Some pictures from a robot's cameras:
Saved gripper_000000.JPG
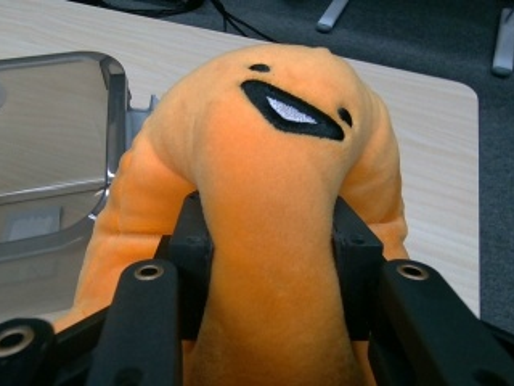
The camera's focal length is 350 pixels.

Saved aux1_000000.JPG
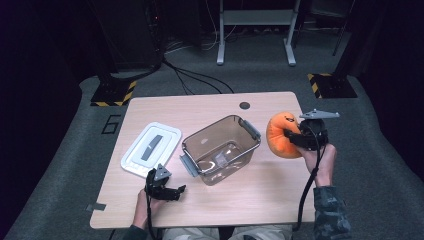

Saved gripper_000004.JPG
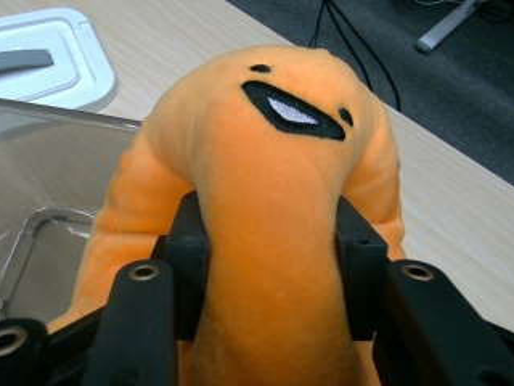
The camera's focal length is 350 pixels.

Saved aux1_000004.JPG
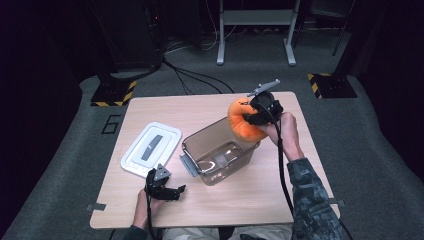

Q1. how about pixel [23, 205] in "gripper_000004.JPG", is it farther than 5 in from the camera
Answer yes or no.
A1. yes

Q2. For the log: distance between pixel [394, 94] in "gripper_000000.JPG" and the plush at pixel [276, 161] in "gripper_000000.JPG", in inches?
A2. ~16.1 in

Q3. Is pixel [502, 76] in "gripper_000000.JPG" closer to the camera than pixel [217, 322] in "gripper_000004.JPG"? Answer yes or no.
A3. no

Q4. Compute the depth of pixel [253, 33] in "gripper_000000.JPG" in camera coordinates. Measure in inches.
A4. ~65.2 in

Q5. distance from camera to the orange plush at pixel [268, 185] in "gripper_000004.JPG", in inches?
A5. ~3.0 in

